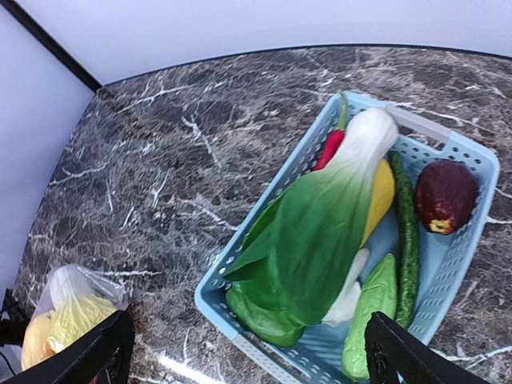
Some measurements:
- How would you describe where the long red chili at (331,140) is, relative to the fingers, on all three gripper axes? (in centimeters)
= 9.3 right / 1.2 up / 23.5 forward
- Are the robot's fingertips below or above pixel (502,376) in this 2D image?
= above
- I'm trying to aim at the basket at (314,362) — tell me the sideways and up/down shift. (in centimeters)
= 6.8 right / 17.7 down
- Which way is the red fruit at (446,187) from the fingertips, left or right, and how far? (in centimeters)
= 19.6 right
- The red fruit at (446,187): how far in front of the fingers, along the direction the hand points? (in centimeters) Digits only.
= 14.3
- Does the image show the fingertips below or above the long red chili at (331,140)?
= below
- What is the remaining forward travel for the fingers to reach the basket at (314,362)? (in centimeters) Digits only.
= 8.2
